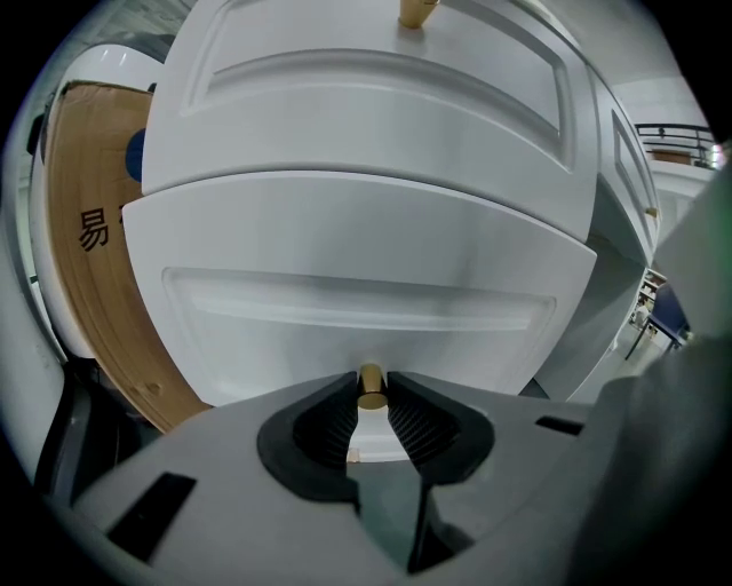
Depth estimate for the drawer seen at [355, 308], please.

About 11.1 cm.

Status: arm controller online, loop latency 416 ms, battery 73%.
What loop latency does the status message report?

416 ms

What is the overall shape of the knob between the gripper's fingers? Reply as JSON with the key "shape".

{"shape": "cylindrical"}

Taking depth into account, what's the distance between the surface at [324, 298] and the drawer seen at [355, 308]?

About 2.1 cm.

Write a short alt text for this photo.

A robot gripper closes around the gold knob of a white panelled drawer.

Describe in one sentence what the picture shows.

A fisheye view shows a gripper with black fingers at a gold knob on a white cabinet front, with a brown cardboard box standing to the left.

